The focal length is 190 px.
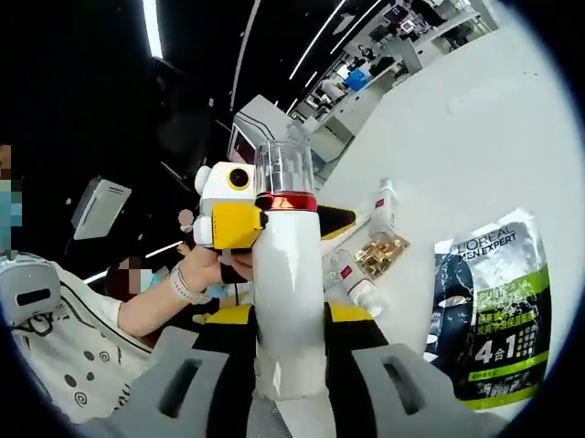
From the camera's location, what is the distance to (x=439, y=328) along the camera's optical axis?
4.04 inches

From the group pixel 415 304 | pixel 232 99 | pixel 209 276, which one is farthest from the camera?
pixel 232 99

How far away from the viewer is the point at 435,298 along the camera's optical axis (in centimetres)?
12.4

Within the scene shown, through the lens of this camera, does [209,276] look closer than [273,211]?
No

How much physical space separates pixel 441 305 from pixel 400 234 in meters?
0.117

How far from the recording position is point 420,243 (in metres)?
0.181

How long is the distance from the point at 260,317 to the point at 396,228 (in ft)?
0.709

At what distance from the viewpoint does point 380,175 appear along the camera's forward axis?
0.359 meters

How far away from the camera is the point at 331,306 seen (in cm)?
9.7

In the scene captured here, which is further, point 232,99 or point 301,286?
point 232,99

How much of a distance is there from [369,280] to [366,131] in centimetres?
63.7

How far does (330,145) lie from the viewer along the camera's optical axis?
3553 millimetres

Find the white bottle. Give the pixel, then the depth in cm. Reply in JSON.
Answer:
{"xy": [288, 301], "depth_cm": 9.0}

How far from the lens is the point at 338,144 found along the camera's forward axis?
3590mm

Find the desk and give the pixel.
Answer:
(475, 129)

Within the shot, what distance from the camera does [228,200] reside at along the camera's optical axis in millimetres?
197

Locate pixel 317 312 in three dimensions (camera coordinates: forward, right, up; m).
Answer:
(0.091, 0.014, -0.049)

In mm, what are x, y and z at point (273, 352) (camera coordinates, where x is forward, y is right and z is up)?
(82, -8, -69)

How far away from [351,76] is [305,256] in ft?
9.352
